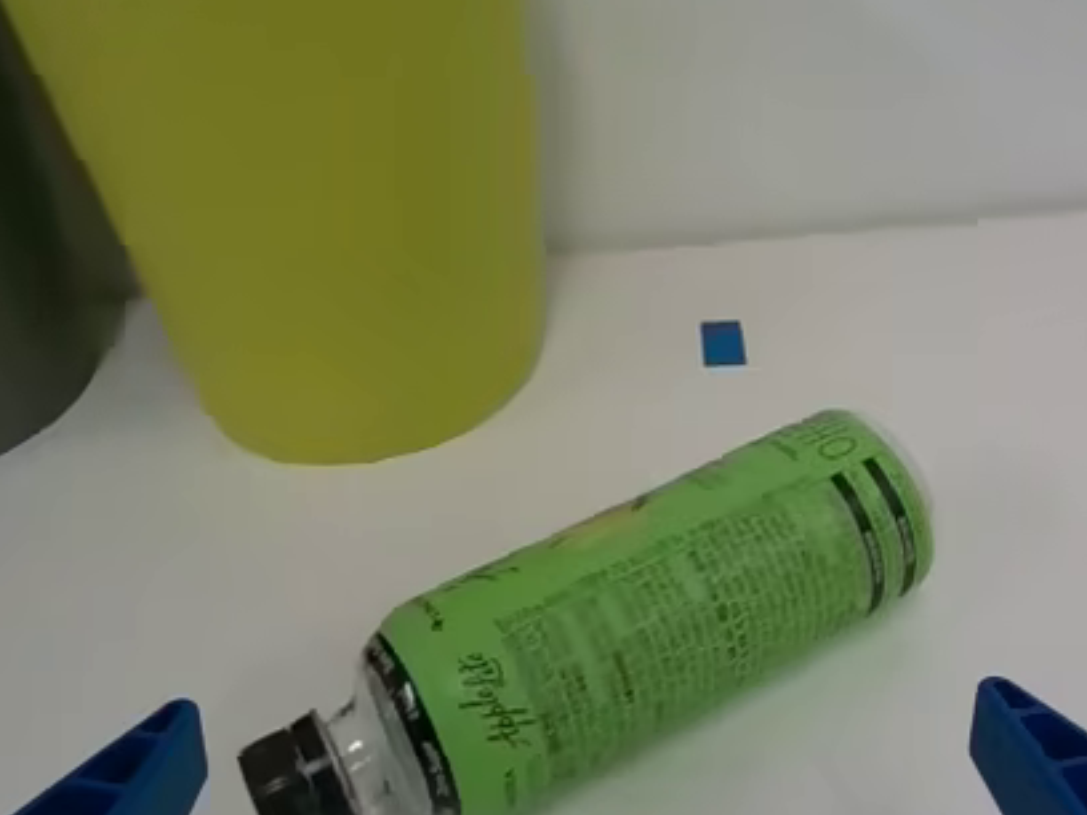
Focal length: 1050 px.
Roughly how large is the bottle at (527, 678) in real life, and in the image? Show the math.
Actual span ≈ 20.4 cm
Edge pixels: (256, 804), (926, 495)
Span in the image = √((926 - 256)² + (804 - 495)²) = 738 px
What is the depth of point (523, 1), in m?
0.390
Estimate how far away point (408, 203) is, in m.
0.374
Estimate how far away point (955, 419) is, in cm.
42.3
